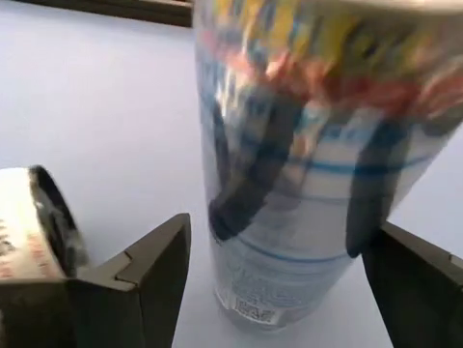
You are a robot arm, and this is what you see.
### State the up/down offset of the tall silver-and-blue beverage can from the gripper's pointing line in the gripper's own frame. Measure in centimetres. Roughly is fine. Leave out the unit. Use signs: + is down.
-3

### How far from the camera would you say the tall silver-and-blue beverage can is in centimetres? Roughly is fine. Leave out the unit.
7

